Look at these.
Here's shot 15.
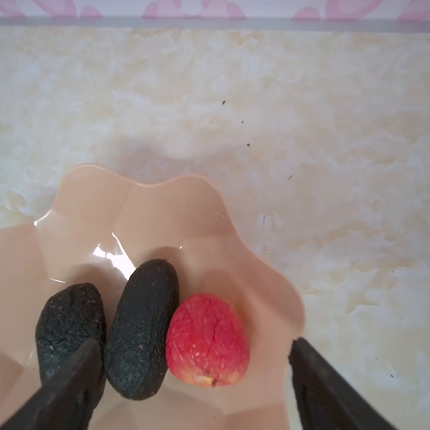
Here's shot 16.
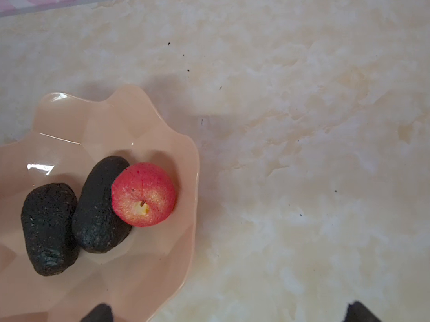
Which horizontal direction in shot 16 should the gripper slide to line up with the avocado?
Left

